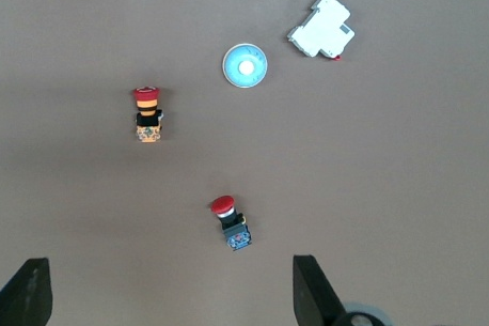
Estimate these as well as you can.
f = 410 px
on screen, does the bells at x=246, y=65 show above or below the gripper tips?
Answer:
above
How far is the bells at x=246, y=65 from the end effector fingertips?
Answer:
43.5 cm
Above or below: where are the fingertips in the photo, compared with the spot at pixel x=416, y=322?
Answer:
above
